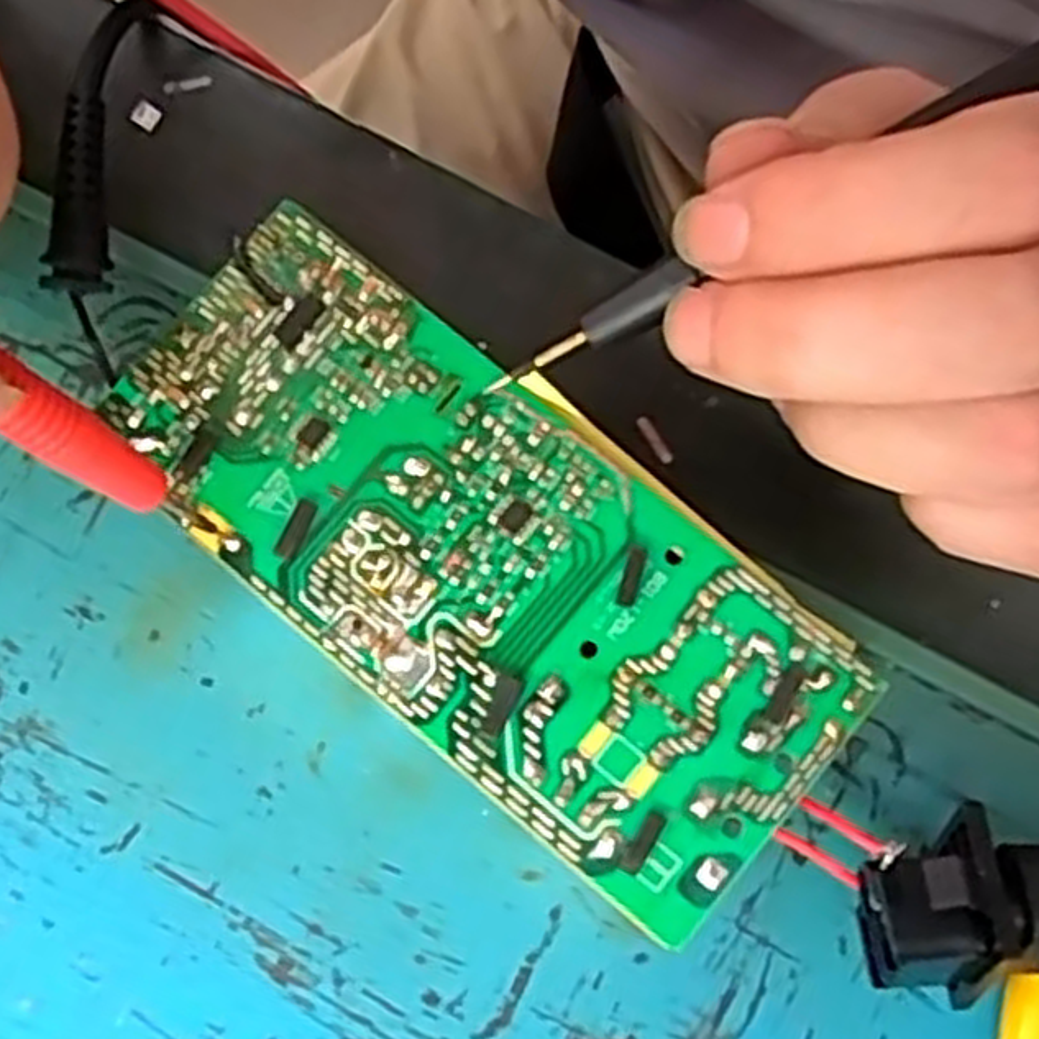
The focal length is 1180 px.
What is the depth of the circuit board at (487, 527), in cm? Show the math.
Endpoints: (186, 305), (783, 817)
True span ≈ 14.0 cm
Span in pixels = sqrt((783 - 186)^2 + (817 - 305)^2) = 786 px
Distance from the camera = focal length * true span / span in pixels = 1180 * 14.0 / 786 = 21.0 cm
